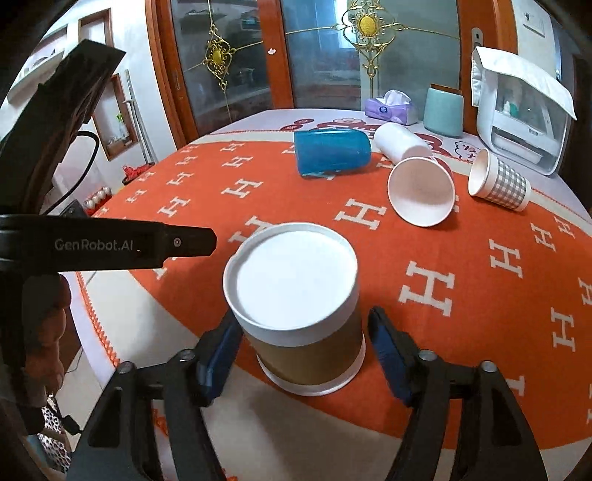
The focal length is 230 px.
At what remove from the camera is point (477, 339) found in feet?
0.422

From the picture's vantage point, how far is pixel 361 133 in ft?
0.933

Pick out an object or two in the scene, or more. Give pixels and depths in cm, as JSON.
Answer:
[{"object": "orange cloth", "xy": [426, 259], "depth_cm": 18.9}, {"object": "brown cup", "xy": [307, 348], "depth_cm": 8.2}, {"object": "blue cup", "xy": [333, 151], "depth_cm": 28.2}, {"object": "red cup", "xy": [422, 190], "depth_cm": 20.6}]

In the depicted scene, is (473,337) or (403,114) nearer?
(473,337)

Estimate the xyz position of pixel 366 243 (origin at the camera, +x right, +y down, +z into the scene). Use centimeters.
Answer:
(5.7, -1.0, 21.0)

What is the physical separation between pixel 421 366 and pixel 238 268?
0.279ft

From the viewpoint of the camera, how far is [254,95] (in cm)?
84.6

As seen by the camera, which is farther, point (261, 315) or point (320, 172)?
point (320, 172)

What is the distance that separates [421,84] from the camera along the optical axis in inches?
20.49

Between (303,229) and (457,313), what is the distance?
0.466 ft

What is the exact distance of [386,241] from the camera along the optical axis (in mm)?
210

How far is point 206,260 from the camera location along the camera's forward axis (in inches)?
8.50

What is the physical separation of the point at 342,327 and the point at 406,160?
0.182 meters

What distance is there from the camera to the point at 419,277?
0.580 feet

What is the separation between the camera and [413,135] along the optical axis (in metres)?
0.284

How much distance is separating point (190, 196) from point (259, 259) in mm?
289

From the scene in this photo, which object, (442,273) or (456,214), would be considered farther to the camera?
(456,214)

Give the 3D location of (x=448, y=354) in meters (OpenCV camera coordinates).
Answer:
(0.101, 0.072, 0.127)
